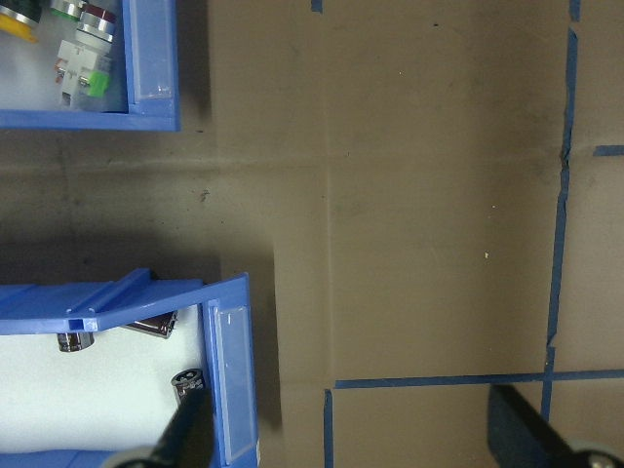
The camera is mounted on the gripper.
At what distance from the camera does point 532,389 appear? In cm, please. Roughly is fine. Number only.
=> 49
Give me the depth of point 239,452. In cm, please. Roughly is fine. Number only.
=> 39
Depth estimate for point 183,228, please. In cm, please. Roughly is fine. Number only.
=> 45
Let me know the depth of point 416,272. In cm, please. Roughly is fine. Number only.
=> 46
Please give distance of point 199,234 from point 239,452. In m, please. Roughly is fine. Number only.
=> 0.21
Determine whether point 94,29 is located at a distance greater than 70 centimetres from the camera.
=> nope
